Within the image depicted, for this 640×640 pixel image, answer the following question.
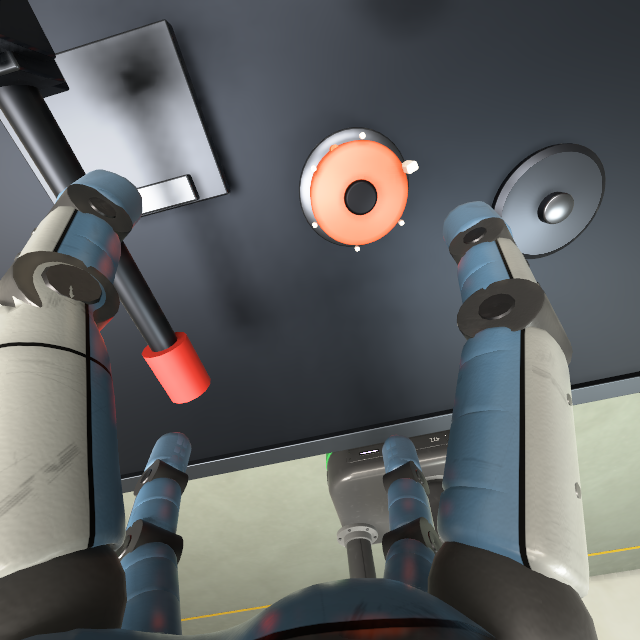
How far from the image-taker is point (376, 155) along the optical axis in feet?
0.904

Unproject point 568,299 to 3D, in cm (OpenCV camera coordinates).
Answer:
(34.8, -2.9, 42.4)

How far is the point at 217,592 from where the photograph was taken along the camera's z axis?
8.652ft

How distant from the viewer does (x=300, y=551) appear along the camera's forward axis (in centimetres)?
235.8

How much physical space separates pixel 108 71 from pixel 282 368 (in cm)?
37.3

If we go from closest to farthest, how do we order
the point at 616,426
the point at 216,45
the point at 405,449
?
the point at 405,449, the point at 216,45, the point at 616,426

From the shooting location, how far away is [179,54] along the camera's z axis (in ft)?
0.870

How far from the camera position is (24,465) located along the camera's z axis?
38 millimetres

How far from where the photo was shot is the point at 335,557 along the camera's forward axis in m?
2.430

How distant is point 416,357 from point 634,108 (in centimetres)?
36.2

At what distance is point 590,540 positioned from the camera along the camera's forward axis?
2487mm

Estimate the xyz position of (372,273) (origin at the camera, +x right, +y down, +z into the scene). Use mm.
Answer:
(68, -60, 392)

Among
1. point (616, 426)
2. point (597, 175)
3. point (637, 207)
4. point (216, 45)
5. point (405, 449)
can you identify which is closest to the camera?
point (405, 449)

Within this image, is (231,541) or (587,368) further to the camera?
(231,541)

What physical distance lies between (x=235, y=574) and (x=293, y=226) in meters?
3.139

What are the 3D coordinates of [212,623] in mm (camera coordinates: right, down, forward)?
(-1050, 2964, 2959)

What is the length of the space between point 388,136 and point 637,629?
4.340 metres

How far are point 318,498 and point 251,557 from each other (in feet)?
2.993

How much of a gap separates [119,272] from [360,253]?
255mm

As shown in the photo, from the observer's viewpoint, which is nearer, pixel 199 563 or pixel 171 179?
pixel 171 179

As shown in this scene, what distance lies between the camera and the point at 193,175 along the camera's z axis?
309 mm

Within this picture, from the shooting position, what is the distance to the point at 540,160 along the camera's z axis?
32.6 cm

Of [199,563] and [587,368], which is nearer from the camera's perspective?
[587,368]
